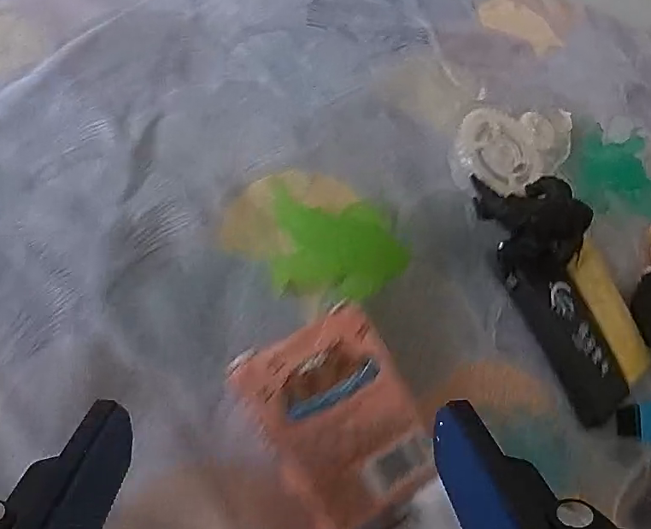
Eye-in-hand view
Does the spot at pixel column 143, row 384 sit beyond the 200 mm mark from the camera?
No.
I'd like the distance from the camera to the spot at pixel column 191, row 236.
159 mm.
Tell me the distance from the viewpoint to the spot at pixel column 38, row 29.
166 mm.
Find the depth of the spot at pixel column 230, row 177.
170 mm.
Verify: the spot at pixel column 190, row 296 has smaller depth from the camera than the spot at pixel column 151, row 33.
Yes.
